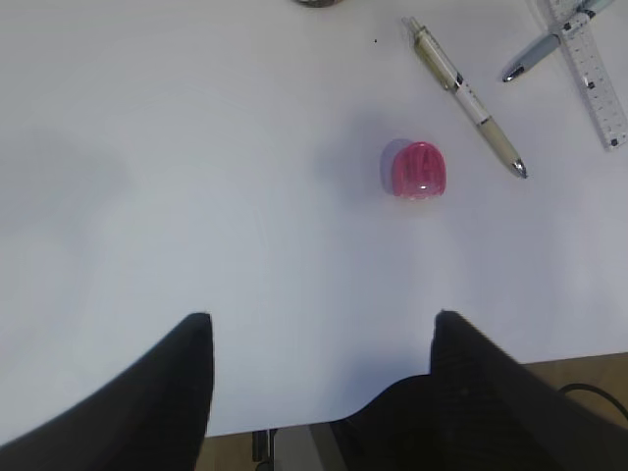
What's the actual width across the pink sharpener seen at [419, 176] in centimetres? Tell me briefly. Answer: Maybe 3.8cm.
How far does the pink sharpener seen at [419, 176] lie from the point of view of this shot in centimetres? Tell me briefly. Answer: Its depth is about 34.8cm.
